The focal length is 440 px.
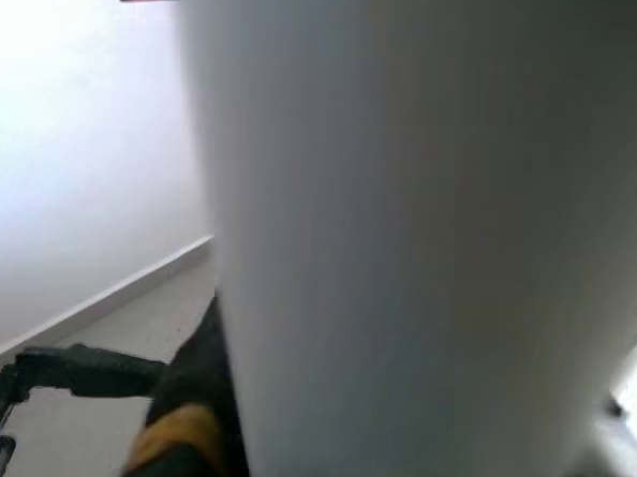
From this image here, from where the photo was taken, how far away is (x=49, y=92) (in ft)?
2.949

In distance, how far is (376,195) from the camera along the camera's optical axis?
0.052m

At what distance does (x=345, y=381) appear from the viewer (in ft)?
0.206

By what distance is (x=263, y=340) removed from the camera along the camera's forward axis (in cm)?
6.5

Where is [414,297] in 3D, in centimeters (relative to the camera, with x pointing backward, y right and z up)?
(-5.6, 1.3, -0.8)

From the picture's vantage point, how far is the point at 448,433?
6.5 cm

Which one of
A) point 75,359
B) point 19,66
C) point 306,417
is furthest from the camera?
point 19,66

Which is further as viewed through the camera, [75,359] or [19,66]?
[19,66]

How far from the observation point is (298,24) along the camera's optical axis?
0.155 ft

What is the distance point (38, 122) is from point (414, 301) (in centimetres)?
107.0

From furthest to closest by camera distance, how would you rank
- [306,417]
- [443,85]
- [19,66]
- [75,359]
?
[19,66], [75,359], [306,417], [443,85]

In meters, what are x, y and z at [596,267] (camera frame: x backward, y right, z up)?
(-0.054, 0.035, -0.004)

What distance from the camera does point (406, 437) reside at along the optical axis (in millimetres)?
66

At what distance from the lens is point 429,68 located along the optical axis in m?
0.046

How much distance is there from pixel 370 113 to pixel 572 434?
0.191 feet

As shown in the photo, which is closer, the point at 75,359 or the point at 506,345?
the point at 506,345

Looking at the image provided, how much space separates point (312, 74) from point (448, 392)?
4.7cm

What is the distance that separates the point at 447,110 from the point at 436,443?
0.163 feet

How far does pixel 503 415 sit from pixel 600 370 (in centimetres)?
1.5

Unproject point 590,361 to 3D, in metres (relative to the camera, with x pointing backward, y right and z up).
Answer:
(-0.061, 0.039, -0.018)

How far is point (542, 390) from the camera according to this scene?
6.2cm

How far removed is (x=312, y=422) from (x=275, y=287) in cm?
2.4
